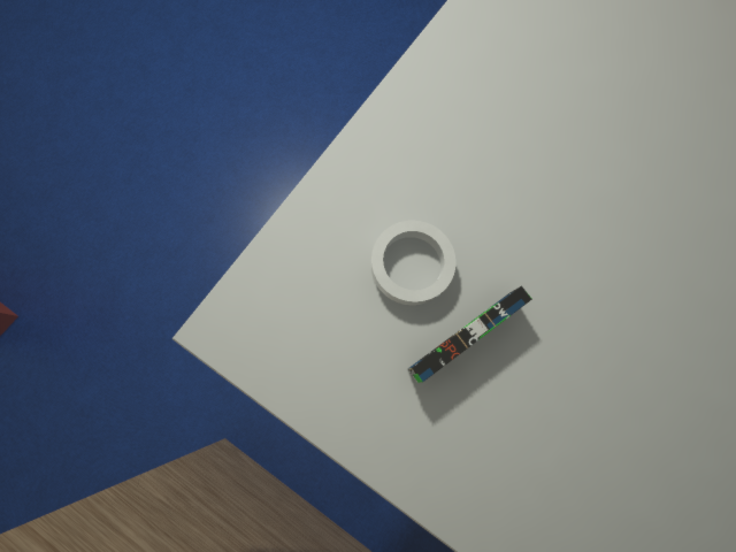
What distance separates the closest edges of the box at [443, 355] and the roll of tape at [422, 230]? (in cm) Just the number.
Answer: 4.9
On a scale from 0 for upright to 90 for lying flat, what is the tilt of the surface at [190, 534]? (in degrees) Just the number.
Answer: 0
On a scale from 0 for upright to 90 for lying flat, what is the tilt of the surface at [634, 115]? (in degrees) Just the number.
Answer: 90
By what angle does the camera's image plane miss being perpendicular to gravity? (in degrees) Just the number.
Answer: 14
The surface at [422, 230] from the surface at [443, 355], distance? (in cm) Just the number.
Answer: 15.8
